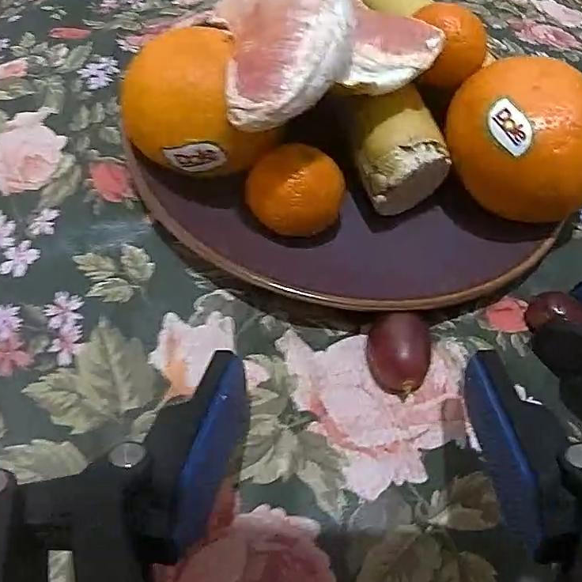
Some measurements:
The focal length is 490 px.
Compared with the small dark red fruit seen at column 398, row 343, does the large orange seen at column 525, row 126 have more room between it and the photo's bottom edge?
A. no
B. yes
B

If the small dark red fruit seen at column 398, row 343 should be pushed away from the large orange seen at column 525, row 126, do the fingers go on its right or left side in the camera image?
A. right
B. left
A

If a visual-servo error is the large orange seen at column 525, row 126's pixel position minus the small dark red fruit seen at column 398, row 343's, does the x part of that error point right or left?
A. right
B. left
A

